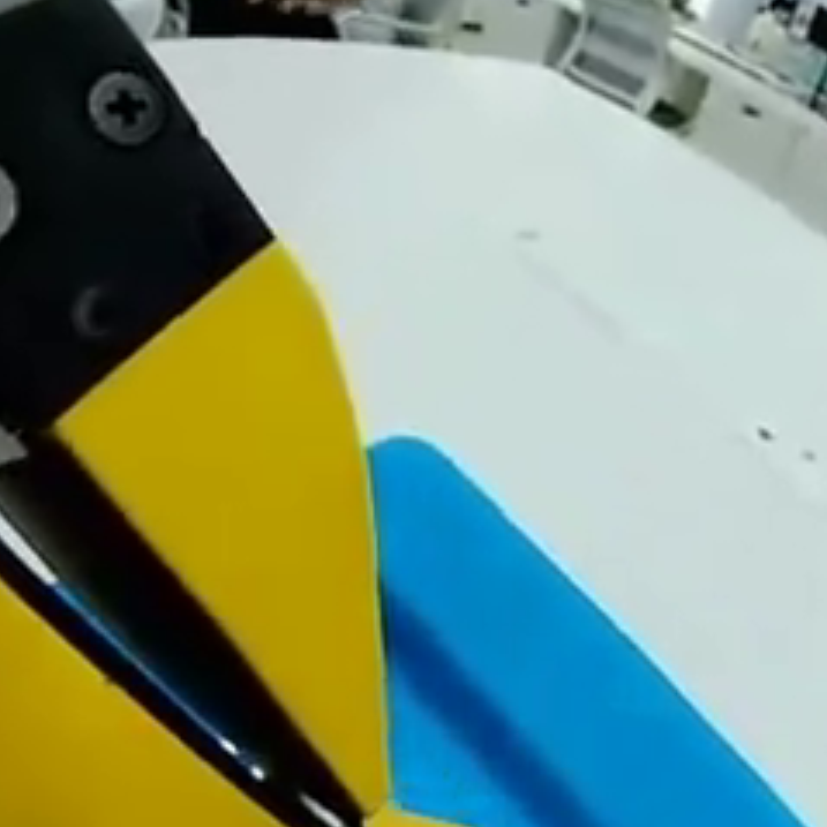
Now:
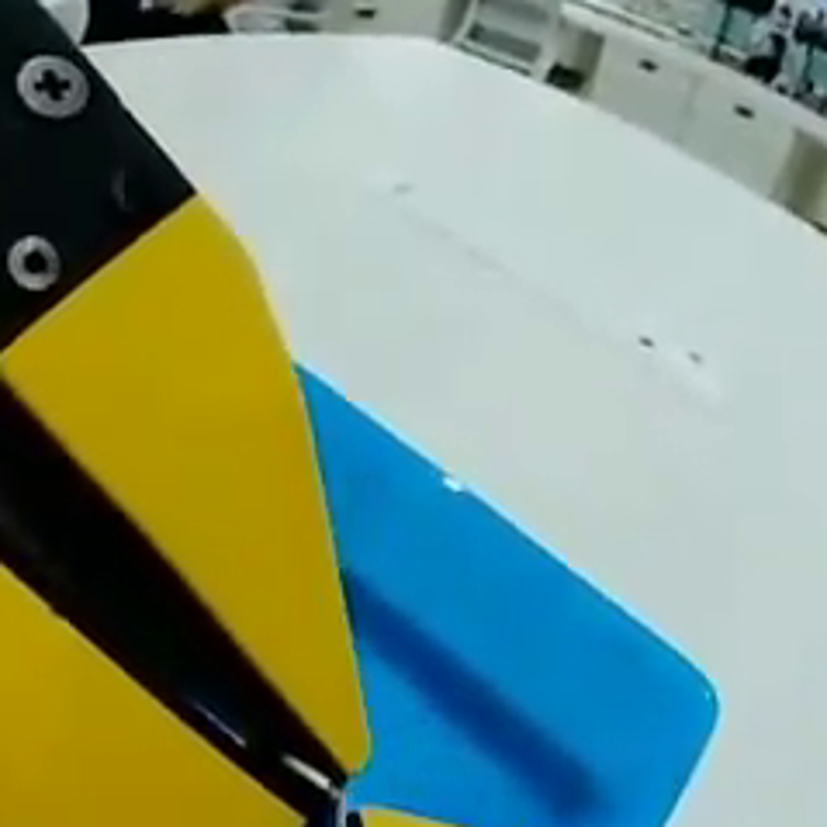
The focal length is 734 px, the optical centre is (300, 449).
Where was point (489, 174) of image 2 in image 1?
[608, 223]
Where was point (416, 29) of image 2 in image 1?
[524, 51]
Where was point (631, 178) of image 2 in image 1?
[743, 239]
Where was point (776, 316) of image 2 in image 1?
out of view
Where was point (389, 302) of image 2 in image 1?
[509, 361]
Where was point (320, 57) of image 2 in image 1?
[429, 76]
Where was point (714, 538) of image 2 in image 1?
[811, 652]
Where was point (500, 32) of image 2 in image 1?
[604, 62]
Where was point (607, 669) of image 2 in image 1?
[716, 814]
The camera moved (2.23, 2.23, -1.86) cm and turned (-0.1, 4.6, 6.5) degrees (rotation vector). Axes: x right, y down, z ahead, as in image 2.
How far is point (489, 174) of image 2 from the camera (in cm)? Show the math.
Same point in image 1: (608, 223)
Lens distortion: too large to triangulate
Estimated depth ~ 54.0 cm
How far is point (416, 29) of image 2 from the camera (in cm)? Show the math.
Same point in image 1: (524, 51)
Lens distortion: too large to triangulate
Estimated depth ~ 255.4 cm
